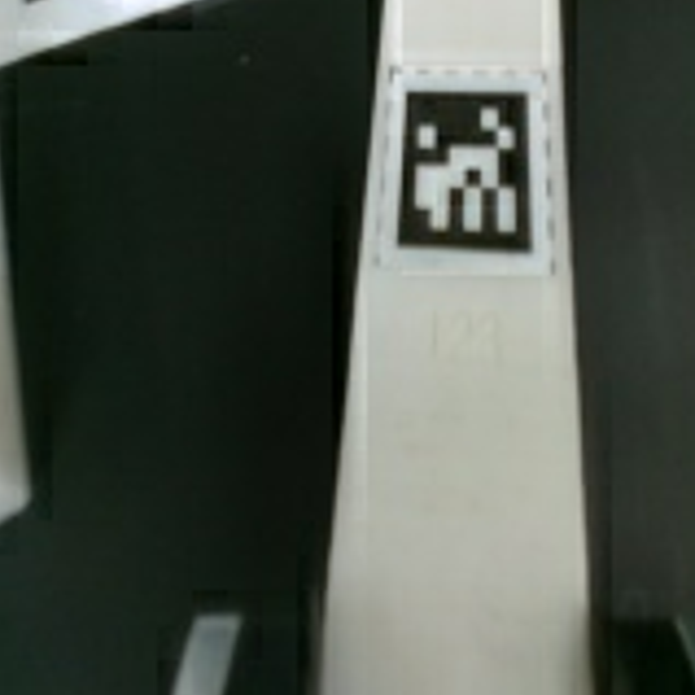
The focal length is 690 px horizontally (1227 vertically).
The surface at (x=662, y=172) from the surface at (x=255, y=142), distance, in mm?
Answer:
~122 mm
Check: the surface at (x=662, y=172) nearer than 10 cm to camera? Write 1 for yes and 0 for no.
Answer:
0
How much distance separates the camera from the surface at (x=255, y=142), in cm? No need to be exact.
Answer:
~21 cm
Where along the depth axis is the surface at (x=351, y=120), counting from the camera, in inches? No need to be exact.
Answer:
~8 in
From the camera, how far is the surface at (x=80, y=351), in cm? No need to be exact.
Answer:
~20 cm
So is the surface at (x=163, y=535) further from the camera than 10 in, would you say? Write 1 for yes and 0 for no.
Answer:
0
